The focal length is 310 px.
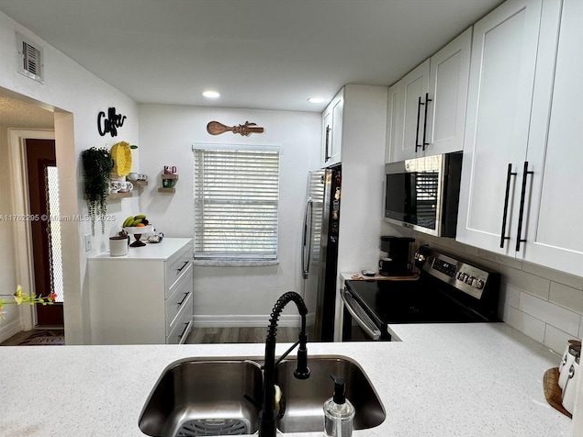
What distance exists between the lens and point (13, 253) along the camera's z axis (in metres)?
3.12

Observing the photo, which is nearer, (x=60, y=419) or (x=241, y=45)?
(x=60, y=419)

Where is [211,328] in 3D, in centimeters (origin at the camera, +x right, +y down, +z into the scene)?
(-89, 123, 345)

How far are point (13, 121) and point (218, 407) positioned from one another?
3140mm

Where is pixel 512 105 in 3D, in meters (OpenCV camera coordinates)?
(0.85, -0.44, 1.19)

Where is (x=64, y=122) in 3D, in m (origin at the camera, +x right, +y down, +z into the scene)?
(-1.52, -0.64, 2.06)

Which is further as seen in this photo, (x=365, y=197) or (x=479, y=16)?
(x=365, y=197)

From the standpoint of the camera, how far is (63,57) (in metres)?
1.95

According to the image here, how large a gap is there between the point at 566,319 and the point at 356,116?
177cm

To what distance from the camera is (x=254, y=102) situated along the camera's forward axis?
3.01 meters

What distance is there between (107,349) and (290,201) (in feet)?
7.86

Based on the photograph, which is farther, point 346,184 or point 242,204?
point 242,204

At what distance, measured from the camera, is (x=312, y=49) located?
5.88 feet

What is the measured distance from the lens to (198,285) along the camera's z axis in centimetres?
344

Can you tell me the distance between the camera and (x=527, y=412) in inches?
36.5

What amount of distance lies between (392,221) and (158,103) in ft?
8.55

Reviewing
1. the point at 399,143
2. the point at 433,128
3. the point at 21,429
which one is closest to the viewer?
the point at 21,429

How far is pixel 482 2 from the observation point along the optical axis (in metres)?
1.30

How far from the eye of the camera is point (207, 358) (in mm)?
1214

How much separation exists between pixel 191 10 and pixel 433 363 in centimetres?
185

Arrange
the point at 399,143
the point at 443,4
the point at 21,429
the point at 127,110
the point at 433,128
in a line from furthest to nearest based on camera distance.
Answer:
the point at 127,110, the point at 399,143, the point at 433,128, the point at 443,4, the point at 21,429

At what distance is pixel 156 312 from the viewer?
2.36 m

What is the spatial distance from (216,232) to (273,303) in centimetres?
103
